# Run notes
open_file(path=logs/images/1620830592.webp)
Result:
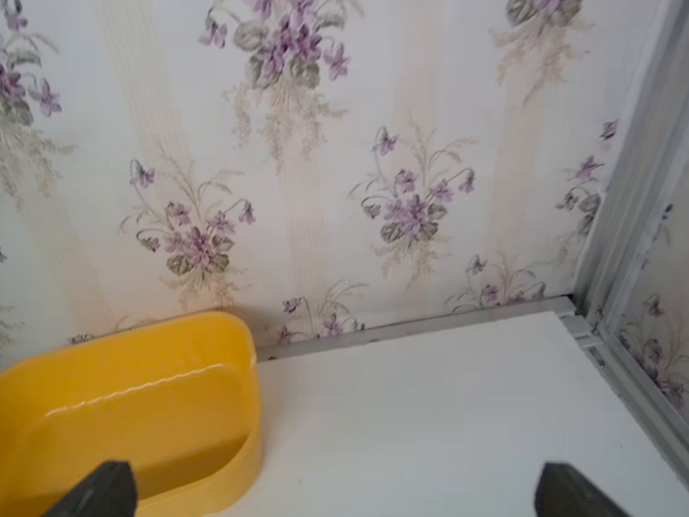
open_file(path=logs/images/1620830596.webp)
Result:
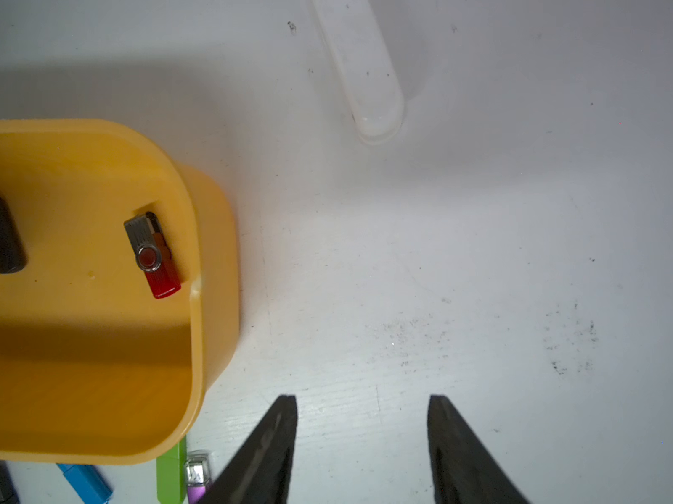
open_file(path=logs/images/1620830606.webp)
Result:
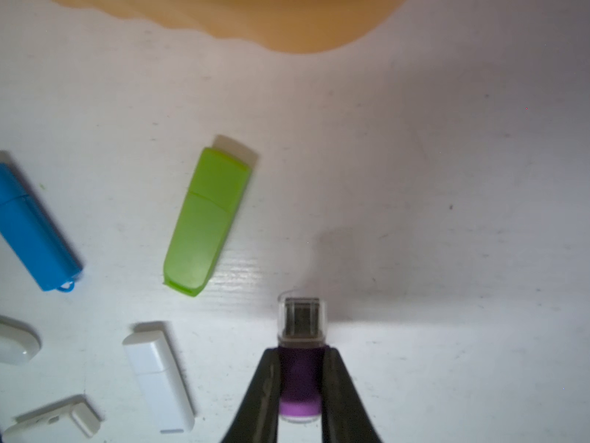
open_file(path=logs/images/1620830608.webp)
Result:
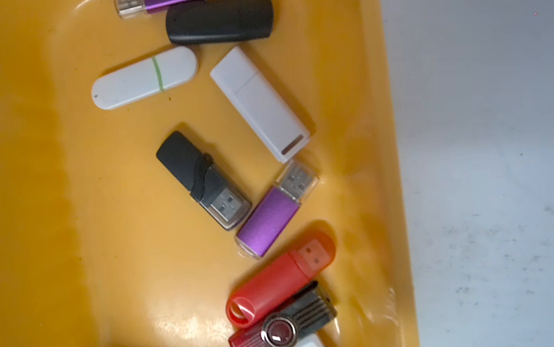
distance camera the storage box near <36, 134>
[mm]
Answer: 161 millimetres
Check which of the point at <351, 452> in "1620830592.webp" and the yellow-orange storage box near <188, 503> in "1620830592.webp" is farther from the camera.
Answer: The point at <351, 452> in "1620830592.webp"
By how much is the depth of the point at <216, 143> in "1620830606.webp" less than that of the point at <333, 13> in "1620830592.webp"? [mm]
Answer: 239 millimetres
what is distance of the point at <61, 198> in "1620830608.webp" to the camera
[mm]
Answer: 173 millimetres
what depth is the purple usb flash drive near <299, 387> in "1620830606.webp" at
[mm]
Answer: 85 millimetres
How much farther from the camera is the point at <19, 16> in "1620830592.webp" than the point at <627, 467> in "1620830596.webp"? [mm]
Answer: 107 millimetres
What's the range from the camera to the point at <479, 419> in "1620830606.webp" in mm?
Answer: 125 millimetres
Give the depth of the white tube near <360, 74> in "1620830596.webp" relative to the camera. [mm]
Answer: 149 millimetres
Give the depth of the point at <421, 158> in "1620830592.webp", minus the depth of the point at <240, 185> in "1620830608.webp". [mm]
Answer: 229 millimetres
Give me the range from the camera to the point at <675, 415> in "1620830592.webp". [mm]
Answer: 437 millimetres
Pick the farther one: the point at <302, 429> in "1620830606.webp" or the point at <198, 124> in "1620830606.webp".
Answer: The point at <302, 429> in "1620830606.webp"
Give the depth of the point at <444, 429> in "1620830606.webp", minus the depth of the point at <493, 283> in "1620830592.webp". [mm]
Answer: -392 millimetres
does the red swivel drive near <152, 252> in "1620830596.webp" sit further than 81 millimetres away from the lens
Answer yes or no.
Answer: Yes
